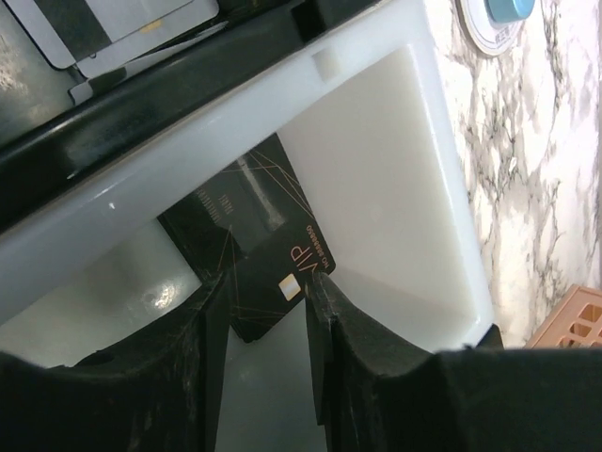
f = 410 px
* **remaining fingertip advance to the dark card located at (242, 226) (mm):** 27
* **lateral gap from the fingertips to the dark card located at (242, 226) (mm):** left by 12
